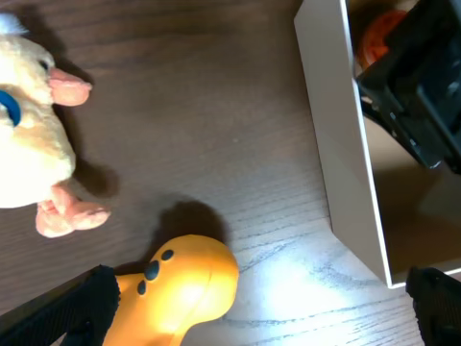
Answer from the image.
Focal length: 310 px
### How far is it, along the gripper's heading, from the fingertips to the plush duck at <12, 152>? Round it.
11 centimeters

### Which horizontal and vertical shift centers the end effector on the plush duck at <12, 152>? Round it.
left 15 centimeters, up 0 centimeters

